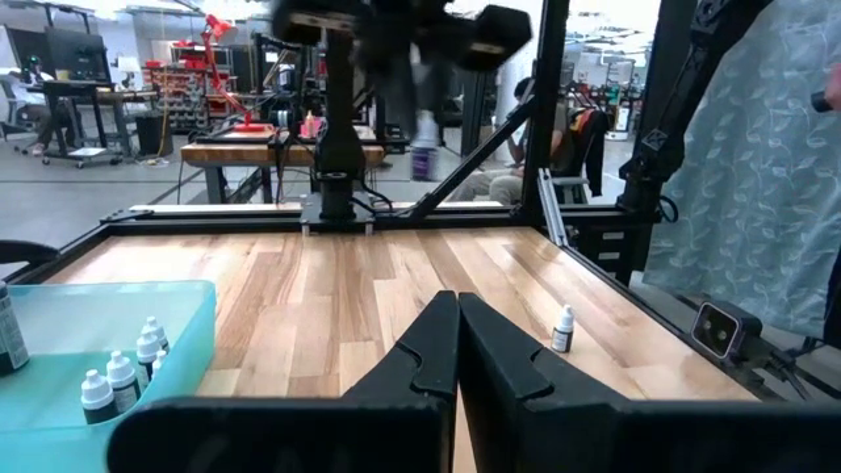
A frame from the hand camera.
> How far must I push the gripper forward so the fingertips line up with the white cap near <97, 393>, in inches?
6.2 inches
> Camera view: the white cap near <97, 393> left or right of the gripper?
Left
